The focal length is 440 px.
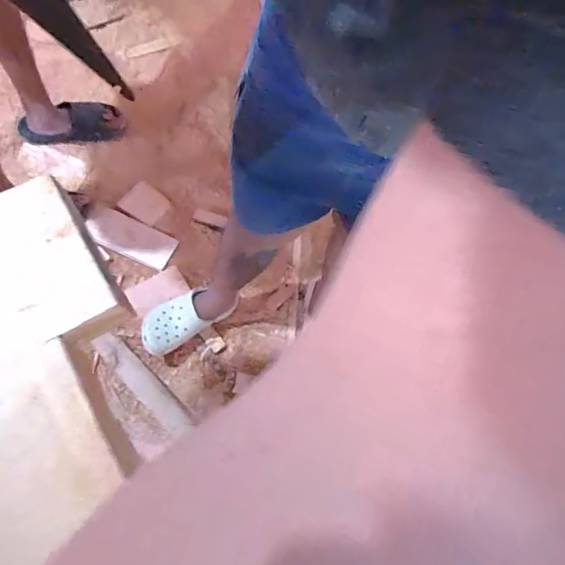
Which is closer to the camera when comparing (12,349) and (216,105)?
(12,349)

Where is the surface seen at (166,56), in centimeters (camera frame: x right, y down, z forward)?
(-35.5, -69.0, 133.9)

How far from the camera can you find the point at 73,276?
31.7cm

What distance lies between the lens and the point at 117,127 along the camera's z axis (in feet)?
4.157

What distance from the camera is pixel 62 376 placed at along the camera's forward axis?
0.959 feet

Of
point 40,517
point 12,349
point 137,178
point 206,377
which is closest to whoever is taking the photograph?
point 40,517

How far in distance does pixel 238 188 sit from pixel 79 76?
85.7 centimetres

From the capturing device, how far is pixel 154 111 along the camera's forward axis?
1.302 metres

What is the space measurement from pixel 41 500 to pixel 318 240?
1.019m

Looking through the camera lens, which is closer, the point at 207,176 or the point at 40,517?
the point at 40,517

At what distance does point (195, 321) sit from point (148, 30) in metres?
0.905

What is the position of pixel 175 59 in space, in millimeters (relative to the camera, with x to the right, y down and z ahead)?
(-321, -670, 1323)

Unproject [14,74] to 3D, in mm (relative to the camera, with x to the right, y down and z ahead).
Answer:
(-624, -484, 1024)

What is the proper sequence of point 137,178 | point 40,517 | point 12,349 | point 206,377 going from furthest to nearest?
point 137,178 → point 206,377 → point 12,349 → point 40,517

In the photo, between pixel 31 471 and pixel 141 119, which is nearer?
pixel 31 471

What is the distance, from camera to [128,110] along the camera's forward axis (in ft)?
4.199

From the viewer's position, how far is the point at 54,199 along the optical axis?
33.2 cm

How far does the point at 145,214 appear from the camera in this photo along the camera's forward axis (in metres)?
1.222

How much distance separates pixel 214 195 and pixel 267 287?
0.316 m

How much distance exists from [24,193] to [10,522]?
223 mm

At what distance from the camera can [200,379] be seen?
1108mm

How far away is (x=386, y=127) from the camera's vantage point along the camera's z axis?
411 mm

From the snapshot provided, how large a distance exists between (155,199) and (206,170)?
0.560 ft
